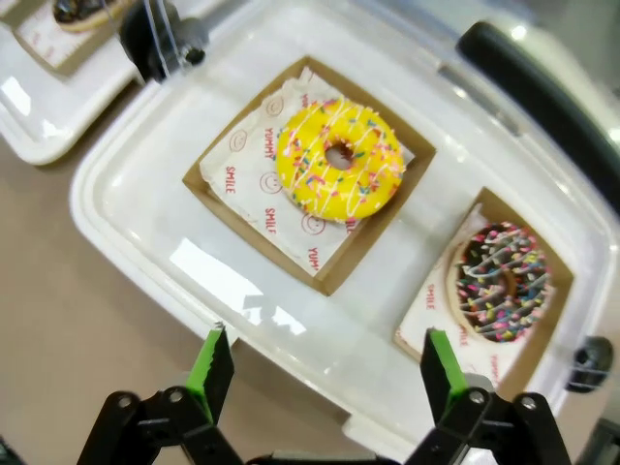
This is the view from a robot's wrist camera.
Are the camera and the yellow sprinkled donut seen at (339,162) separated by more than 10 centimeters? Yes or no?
Yes
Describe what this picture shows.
A gripper with black and green fingers is held over a white tray or container holding two sprinkled donuts in small cardboard trays, with part of another donut in a tray at the top left.
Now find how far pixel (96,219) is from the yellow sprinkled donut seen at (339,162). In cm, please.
About 19.1 centimeters
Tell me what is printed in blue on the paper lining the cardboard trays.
The printing on the paper is red, not blue, and it includes the words "YUMMY" and "SMILE" along with smiley faces.
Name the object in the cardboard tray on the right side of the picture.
It is a donut with dark chocolate-colored icing, light drizzle and colorful sprinkles.
